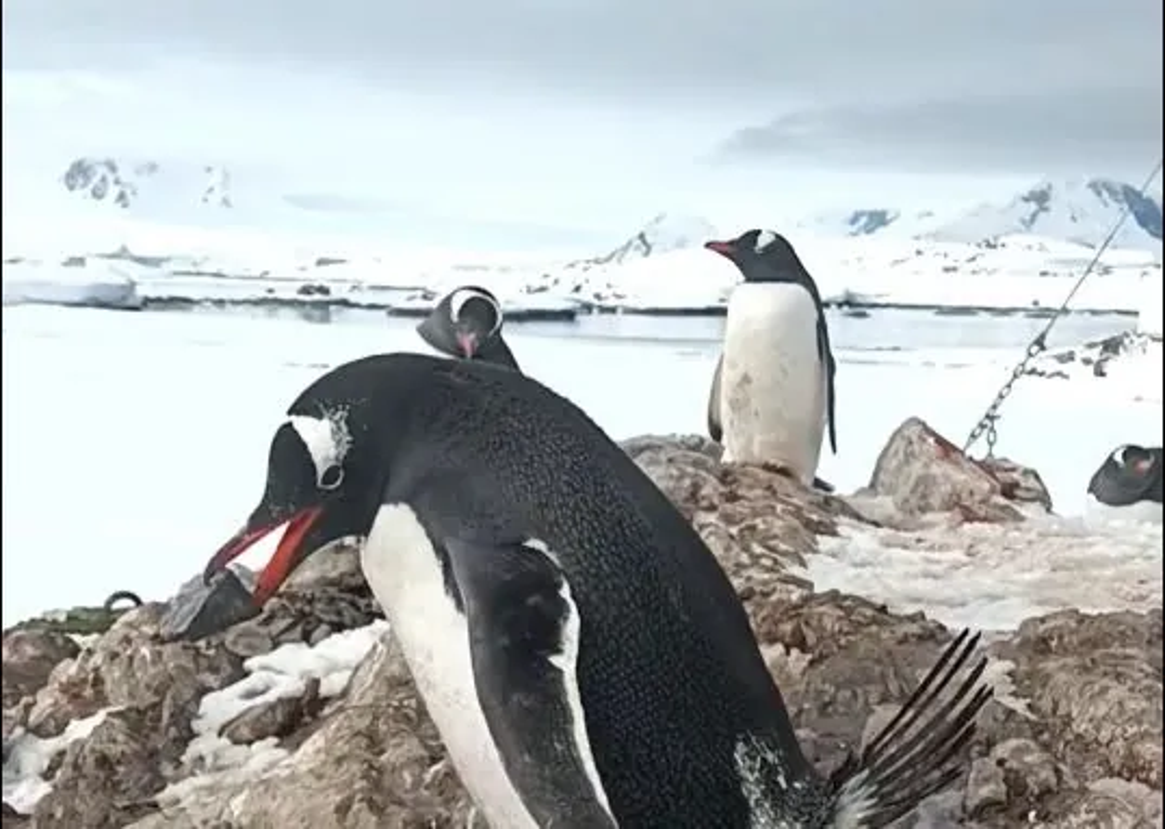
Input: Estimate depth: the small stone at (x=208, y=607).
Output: Its depth is about 165.1 centimetres.
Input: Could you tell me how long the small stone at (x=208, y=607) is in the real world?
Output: That's around 5.5 centimetres.
